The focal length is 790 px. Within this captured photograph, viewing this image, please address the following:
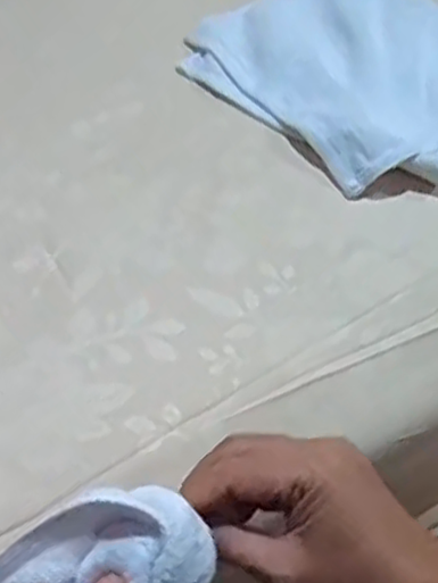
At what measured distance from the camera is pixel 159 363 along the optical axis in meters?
0.449

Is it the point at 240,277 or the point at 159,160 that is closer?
the point at 240,277

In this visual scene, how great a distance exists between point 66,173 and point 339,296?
206mm

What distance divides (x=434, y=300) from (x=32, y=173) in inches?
11.02

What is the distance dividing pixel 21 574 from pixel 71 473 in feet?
0.315

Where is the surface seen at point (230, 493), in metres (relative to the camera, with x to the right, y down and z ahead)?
(0.005, 0.091, 0.347)

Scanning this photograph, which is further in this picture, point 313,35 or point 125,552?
point 313,35

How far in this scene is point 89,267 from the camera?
0.491 meters

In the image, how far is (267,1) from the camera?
2.203 ft

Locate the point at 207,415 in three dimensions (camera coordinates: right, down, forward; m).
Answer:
(-0.006, 0.068, 0.432)

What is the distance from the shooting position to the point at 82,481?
404mm

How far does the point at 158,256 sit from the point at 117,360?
0.271 feet

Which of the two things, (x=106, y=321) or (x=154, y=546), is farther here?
(x=106, y=321)

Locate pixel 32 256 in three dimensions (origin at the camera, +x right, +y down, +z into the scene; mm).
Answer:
(-115, -21, 497)

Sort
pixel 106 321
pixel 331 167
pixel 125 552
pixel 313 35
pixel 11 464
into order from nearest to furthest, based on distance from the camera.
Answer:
pixel 125 552 → pixel 11 464 → pixel 106 321 → pixel 331 167 → pixel 313 35

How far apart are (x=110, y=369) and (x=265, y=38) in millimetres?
329

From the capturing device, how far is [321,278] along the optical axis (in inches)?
19.06

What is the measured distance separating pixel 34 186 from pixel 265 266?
16.8 cm

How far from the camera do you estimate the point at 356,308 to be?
18.86 inches

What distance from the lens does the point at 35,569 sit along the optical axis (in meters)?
0.312

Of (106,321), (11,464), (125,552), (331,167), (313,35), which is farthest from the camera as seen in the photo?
(313,35)

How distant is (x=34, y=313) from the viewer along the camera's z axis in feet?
1.532

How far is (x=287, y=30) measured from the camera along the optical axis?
2.121 feet
